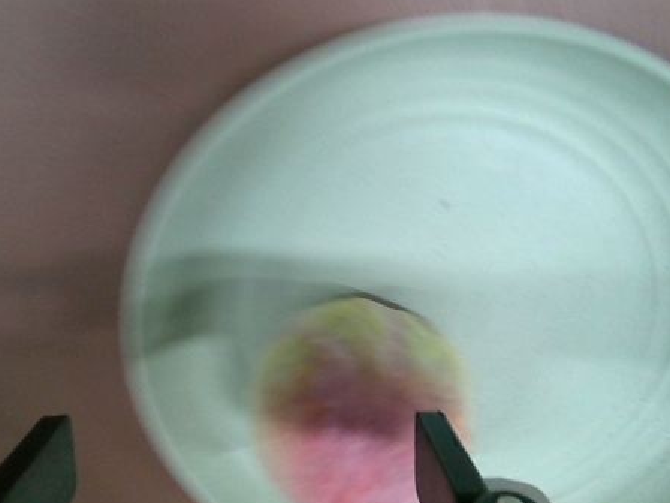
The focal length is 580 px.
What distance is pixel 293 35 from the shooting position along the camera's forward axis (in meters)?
0.191

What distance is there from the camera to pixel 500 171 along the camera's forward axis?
0.666ft

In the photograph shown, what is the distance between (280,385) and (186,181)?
0.077m

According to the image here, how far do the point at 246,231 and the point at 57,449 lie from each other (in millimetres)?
96

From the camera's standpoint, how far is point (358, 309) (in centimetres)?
21.1

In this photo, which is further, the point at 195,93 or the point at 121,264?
the point at 121,264

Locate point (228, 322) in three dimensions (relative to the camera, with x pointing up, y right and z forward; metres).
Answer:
(-0.027, -0.041, 0.220)

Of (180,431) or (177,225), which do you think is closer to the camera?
(177,225)

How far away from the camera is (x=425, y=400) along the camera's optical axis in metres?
0.204

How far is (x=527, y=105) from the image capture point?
0.192 metres

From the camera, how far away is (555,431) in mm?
240

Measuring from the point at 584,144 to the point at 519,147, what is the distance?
0.81 inches

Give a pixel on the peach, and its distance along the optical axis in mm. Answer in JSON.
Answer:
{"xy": [364, 437], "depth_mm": 193}

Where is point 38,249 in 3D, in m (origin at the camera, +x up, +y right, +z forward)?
(0.001, -0.117, 0.219)

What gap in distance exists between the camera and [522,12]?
0.190m

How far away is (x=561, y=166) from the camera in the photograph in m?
0.202

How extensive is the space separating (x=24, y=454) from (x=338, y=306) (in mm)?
115

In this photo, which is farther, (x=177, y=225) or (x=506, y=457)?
(x=506, y=457)
